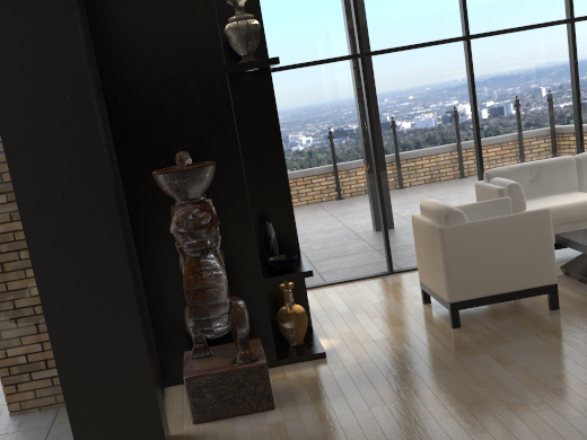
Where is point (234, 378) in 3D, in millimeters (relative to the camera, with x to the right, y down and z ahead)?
(-359, 950, 5949)

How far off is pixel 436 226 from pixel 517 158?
2.73m

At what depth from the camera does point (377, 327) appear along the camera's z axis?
7632mm

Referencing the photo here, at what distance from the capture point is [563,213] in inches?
345

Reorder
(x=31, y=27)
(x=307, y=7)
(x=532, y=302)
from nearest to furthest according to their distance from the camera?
(x=31, y=27) → (x=532, y=302) → (x=307, y=7)

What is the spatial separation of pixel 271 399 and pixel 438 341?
5.01ft

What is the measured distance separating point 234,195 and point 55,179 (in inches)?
69.1

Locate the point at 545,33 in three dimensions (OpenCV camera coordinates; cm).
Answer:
(233, -169, 958)

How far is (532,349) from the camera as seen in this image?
6.40 metres

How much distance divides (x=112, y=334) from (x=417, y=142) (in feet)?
16.0

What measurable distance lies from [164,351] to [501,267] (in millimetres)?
2485

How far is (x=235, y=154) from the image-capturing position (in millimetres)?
6785

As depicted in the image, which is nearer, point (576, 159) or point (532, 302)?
point (532, 302)

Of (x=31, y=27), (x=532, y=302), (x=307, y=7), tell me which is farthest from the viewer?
(x=307, y=7)

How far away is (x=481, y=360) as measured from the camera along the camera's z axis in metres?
6.33

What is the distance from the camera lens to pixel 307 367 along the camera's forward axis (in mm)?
6839

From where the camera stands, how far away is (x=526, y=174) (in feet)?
30.7

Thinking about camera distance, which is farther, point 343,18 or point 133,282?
point 343,18

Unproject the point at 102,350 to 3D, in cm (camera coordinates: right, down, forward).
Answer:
(-104, 70, 538)

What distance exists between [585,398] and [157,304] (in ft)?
9.75

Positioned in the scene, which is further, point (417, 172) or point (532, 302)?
point (417, 172)

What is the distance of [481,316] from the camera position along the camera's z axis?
293 inches

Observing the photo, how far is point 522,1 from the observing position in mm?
9525
